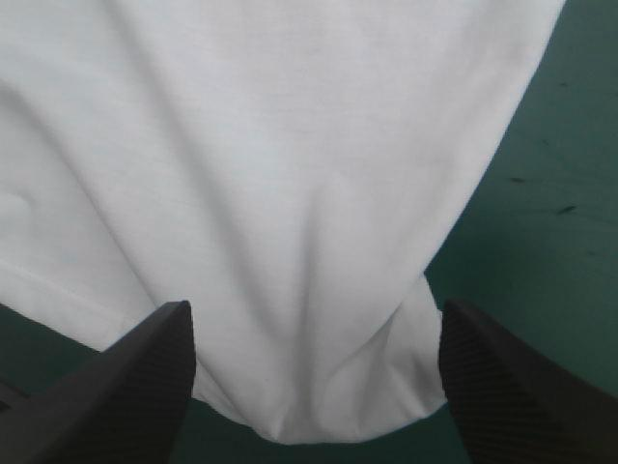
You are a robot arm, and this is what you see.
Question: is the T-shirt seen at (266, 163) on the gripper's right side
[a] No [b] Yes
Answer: a

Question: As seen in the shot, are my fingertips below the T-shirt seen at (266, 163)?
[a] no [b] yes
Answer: b

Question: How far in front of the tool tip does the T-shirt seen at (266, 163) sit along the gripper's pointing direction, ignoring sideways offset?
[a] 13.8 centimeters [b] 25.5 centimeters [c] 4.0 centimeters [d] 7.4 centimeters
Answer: d

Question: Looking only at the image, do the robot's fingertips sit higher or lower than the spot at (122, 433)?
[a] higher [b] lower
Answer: a

